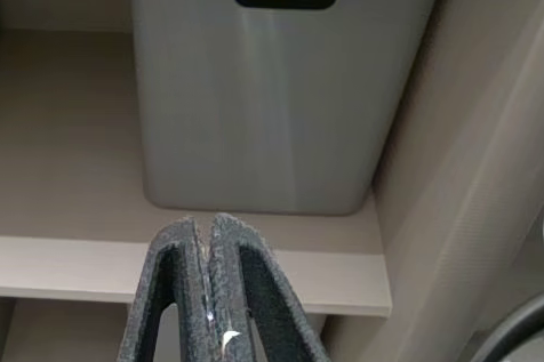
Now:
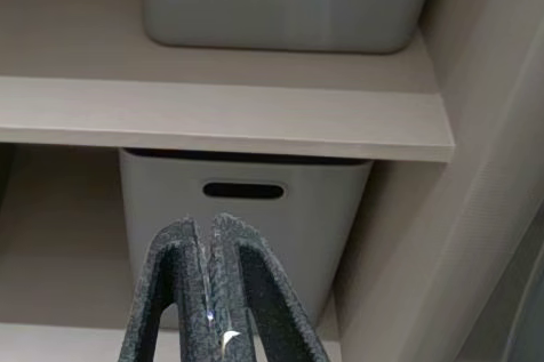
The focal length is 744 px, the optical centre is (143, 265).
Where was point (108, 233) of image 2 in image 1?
[112, 316]
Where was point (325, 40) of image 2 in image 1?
[291, 207]
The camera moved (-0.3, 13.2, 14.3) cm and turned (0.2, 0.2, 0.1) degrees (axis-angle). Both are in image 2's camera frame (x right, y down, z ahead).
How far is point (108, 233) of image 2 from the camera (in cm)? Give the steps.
Match in image 1: (112, 316)
Lens distortion: small
Corrected for the turn = (112, 316) rotated by (-0.2, -0.2, -0.1) degrees = (109, 319)
Shift in y = 319 - 233 = 86 px
Pixels from centre = 319 - 265 = 54 px
Depth = (focal length * move down - pixels from centre * move ahead) / shift = (744 * 13.2 - 54 * 14.3) / 86 = (9820.8 - 772.2) / 86 = 9048.6 / 86 = 105.2 cm
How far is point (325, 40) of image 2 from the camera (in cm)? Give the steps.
Match in image 1: (291, 207)
Lens distortion: small
Corrected for the turn = (291, 207) rotated by (-0.2, -0.2, -0.1) degrees = (288, 209)
Shift in y = 209 - 40 = 169 px
Pixels from centre = 209 - 265 = -56 px
Depth = (focal length * move down - pixels from centre * move ahead) / shift = (744 * 13.2 - (-56) * 14.3) / 169 = (9820.8 - (-800.8)) / 169 = 10621.6 / 169 = 62.8 cm
